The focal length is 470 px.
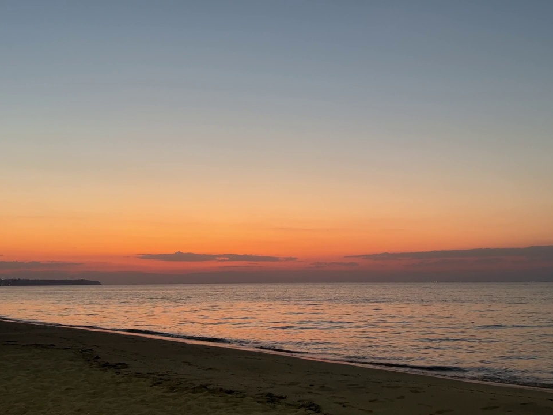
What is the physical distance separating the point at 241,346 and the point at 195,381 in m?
13.0

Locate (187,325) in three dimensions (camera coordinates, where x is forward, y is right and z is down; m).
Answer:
(39.25, -7.37, 9.87)

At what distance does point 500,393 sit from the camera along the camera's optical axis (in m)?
12.8

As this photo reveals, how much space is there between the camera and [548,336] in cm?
2943

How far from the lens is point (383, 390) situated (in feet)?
41.5

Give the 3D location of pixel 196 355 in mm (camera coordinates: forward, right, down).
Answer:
(19613, -3328, 6179)

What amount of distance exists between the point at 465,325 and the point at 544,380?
23.2 metres

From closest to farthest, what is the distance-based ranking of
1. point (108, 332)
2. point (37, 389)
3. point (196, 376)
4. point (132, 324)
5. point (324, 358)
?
point (37, 389) → point (196, 376) → point (324, 358) → point (108, 332) → point (132, 324)

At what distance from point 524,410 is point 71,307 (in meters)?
71.9

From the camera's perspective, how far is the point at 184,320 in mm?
44775

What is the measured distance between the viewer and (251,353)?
70.5 feet

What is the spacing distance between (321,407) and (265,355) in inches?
413

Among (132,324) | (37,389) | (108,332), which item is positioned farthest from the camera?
(132,324)

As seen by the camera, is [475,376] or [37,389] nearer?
[37,389]

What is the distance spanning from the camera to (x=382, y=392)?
485 inches

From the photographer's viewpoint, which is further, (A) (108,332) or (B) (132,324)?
(B) (132,324)

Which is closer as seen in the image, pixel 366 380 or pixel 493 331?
pixel 366 380

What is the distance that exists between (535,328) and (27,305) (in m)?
75.2

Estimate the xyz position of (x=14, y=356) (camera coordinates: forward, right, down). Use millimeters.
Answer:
(16043, -8765, 5004)

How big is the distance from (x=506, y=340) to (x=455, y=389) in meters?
17.0

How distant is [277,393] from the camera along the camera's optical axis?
11.7m

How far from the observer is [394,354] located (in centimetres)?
2260

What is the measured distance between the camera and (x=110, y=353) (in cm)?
1905
